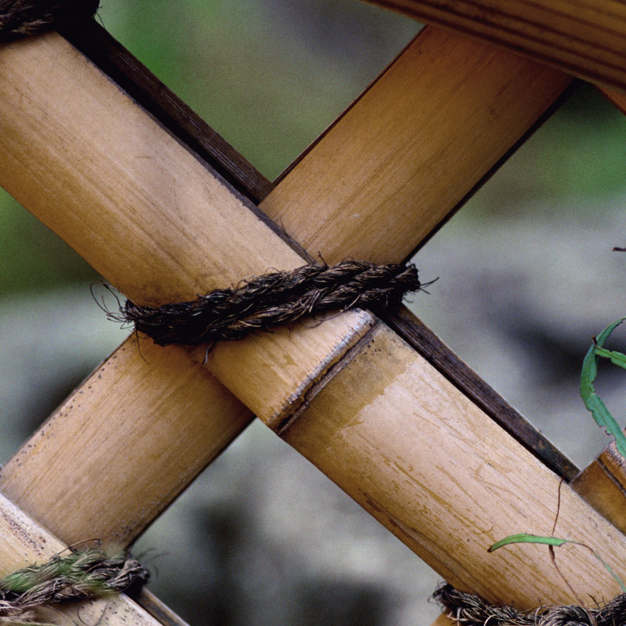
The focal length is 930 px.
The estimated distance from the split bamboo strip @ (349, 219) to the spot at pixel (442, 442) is 0.06 meters.
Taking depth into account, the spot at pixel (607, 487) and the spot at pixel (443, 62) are 0.12 meters apart.
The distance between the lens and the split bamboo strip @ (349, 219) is 0.24 meters.
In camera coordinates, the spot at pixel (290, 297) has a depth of 0.24 meters.
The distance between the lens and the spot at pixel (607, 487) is 0.24 meters.
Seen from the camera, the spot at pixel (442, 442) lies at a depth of 0.24 meters.
